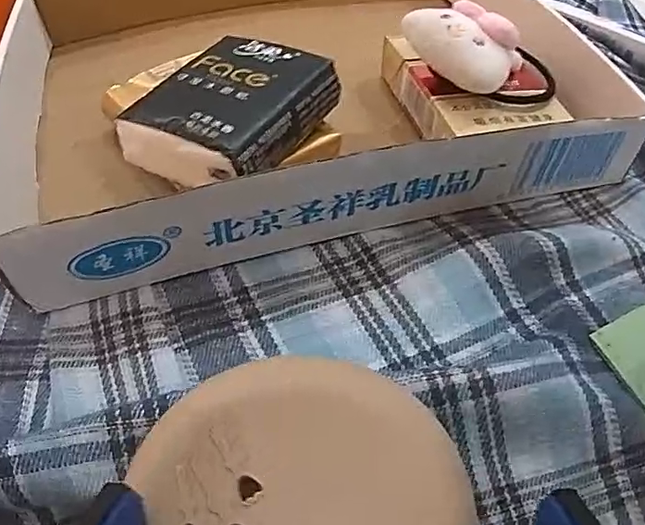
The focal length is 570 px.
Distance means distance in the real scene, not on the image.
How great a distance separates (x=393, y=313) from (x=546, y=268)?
0.057 metres

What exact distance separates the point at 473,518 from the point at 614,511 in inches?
2.05

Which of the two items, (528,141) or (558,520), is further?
(528,141)

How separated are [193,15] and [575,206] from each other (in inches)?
8.60

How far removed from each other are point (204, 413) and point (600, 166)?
0.575 feet

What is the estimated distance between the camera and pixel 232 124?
16.3 centimetres

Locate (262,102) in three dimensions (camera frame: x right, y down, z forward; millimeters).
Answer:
(-18, -50, 170)

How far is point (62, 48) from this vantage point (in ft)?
0.884

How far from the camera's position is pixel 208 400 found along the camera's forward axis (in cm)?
12.7

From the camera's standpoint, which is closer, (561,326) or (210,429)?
(210,429)

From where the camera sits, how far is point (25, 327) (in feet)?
0.556

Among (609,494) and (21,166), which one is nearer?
(609,494)

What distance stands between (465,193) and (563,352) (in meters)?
0.067

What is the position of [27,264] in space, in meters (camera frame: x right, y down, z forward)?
(-0.086, -0.002, 0.151)

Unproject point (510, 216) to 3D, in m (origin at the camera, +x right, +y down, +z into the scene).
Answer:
(0.069, -0.018, 0.203)

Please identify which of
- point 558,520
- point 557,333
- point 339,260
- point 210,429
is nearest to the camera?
point 558,520

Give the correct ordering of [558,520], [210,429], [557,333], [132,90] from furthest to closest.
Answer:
[132,90] → [557,333] → [210,429] → [558,520]

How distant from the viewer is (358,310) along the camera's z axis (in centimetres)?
17.5

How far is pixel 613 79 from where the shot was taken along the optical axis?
208 mm

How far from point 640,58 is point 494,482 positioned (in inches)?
9.28

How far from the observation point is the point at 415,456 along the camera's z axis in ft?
0.384

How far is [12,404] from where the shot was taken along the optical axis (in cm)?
15.0

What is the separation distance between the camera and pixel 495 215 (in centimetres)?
20.2
